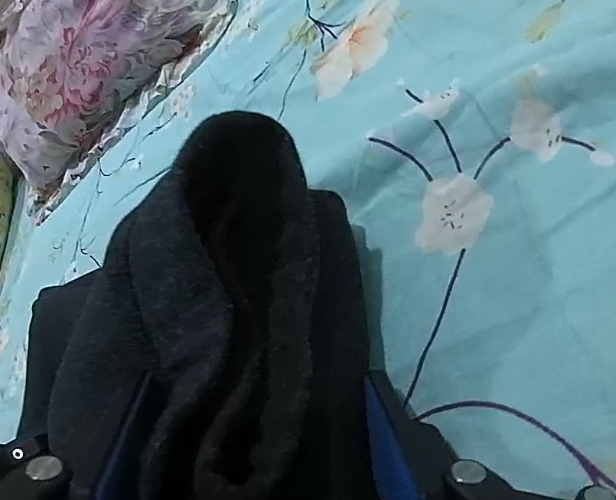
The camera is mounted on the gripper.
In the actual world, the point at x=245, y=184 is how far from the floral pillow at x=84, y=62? 17.5 inches.
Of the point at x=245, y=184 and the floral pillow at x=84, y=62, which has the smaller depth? The point at x=245, y=184.
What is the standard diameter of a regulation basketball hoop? 18 inches (about 46 cm)
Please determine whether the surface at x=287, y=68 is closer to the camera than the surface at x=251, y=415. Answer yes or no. No.
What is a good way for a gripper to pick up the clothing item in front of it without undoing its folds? Grip through all the layers of the folded cloth at once and lift it slowly and level.
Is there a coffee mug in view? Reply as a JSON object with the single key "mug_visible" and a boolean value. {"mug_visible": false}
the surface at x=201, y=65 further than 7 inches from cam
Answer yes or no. Yes.
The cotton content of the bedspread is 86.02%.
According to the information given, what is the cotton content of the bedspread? The bedspread's cotton content is 86.02%.
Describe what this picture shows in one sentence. A folded black piece of clothing lies on a light blue flower-patterned bedspread between the jaws of a gripper, with a floral pillow at the top left.
